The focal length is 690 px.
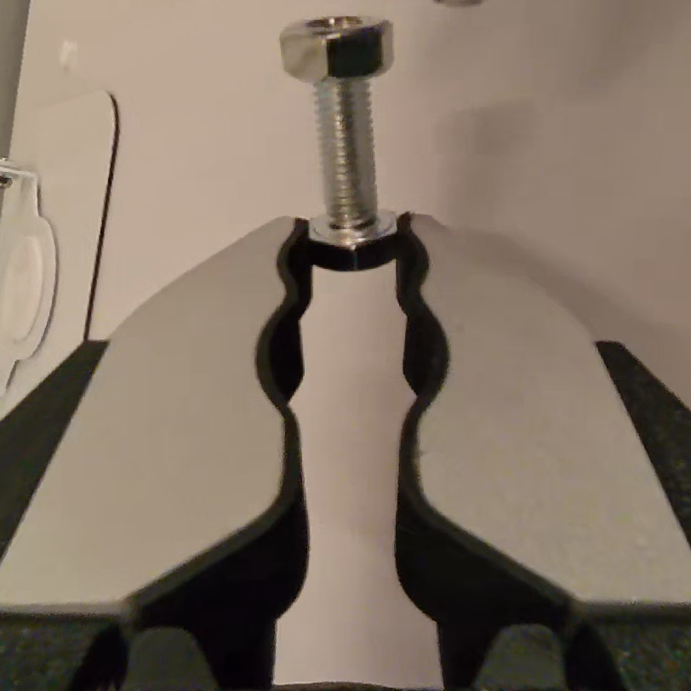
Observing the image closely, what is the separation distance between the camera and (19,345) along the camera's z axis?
0.403 metres

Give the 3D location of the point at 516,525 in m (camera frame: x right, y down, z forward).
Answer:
(0.018, 0.018, 0.073)

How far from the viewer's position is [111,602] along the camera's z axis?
0.066m

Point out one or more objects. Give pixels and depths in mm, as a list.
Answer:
- silver bolt (343, 151): 111 mm
- silver hex nut (336, 49): 99 mm

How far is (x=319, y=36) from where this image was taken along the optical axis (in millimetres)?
98

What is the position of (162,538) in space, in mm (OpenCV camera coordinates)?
(-18, 19, 71)

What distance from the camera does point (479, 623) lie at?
7.3 centimetres

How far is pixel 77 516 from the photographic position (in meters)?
0.073

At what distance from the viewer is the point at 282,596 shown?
0.080 m

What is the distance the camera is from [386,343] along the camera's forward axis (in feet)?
0.622

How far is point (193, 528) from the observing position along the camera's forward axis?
7.2 centimetres
